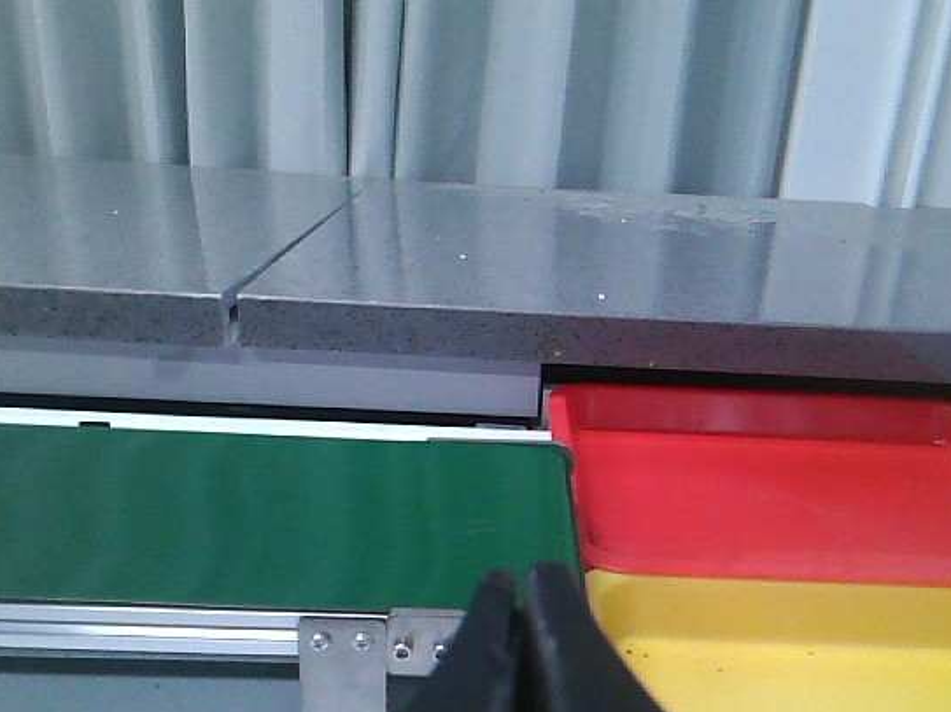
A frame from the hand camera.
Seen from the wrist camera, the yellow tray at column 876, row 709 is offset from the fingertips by fifteen centimetres right.
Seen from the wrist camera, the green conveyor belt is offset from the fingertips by twenty centimetres left.
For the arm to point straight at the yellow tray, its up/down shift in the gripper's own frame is nineteen centimetres down.
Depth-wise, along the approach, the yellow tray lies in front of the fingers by twenty-one centimetres.
